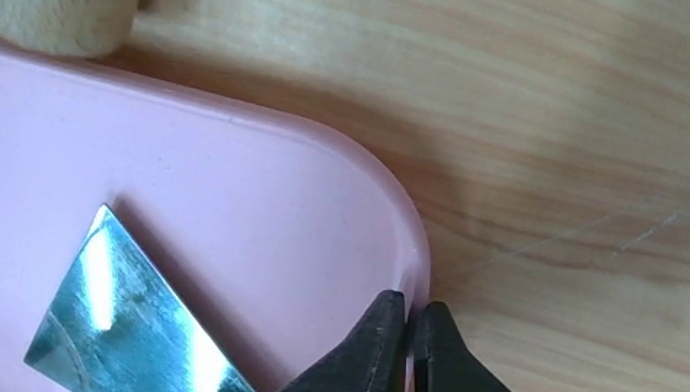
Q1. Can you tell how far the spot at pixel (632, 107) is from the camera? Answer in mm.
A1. 116

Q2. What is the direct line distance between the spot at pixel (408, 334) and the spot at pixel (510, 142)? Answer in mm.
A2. 45

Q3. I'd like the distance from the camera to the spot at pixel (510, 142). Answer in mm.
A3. 128

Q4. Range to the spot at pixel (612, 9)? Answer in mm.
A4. 110

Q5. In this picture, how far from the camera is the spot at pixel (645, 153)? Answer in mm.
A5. 119

